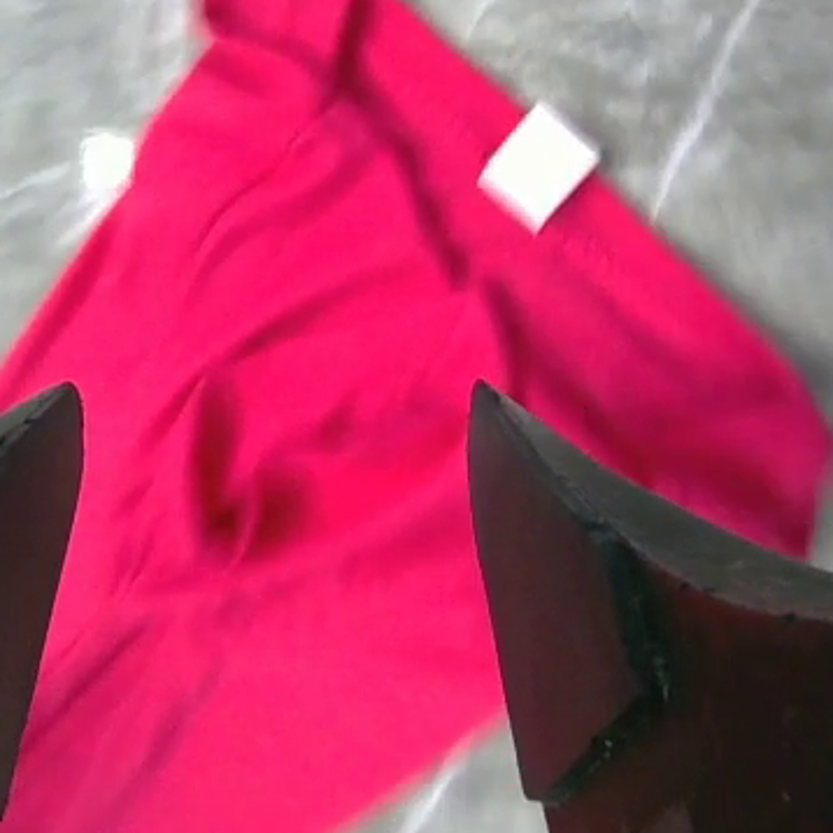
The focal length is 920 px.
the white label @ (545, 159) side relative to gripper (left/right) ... right
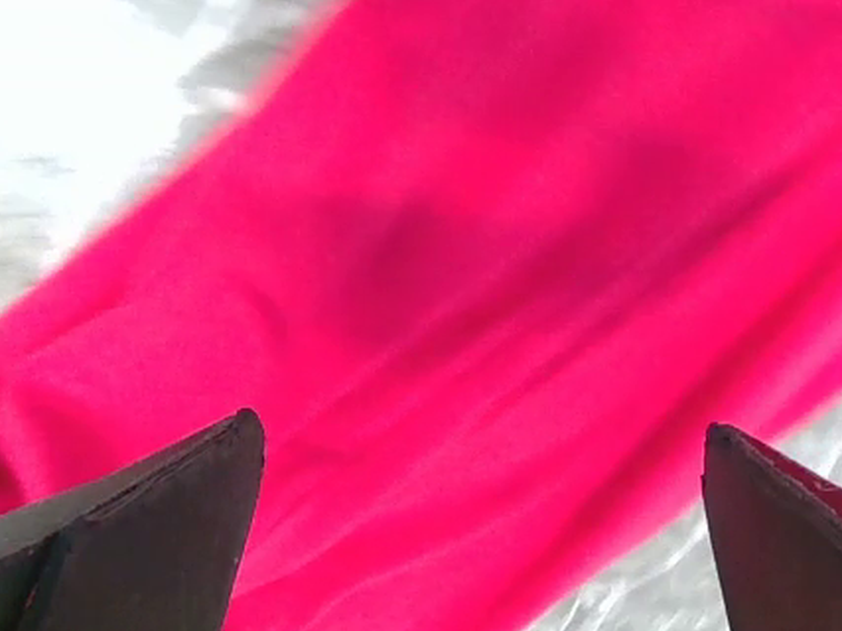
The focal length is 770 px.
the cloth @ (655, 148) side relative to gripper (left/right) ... right
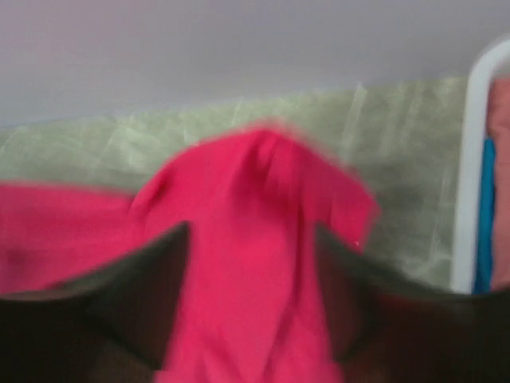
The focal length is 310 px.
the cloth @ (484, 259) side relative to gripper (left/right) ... right
